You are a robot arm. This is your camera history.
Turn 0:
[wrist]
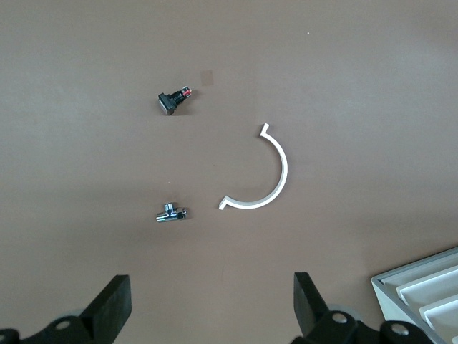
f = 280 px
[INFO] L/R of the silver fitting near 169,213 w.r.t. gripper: Left
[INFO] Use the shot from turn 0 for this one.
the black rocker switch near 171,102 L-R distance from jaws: Left 104mm
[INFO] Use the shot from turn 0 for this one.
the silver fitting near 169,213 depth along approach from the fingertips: 406mm
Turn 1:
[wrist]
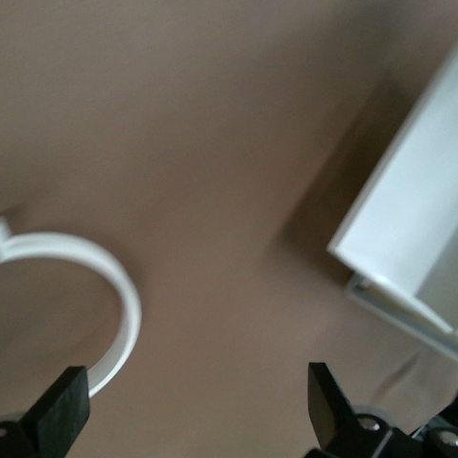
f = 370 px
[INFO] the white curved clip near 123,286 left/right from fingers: Left 80mm
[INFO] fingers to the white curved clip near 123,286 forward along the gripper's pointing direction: 169mm
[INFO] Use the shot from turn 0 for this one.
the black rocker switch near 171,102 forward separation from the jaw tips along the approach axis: 375mm
